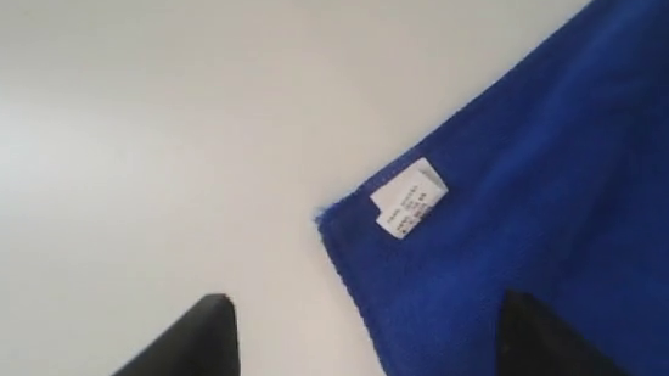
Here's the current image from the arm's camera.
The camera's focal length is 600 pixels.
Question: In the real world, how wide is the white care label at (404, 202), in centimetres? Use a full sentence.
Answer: From the image, the width of the white care label at (404, 202) is estimated at 2.2 cm.

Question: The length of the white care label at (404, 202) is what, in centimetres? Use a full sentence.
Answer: Measured along its longest side, the white care label at (404, 202) is about 3.5 cm.

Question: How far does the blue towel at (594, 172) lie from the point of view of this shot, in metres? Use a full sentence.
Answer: Seen from the camera, the blue towel at (594, 172) lies at a depth of 0.242 m.

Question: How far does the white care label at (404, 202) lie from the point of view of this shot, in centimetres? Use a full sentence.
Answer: Measured from the camera, the white care label at (404, 202) is 26.6 cm away.

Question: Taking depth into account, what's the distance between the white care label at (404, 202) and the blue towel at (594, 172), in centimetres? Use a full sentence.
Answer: The 3D distance between the white care label at (404, 202) and the blue towel at (594, 172) comes to 7.9 cm.

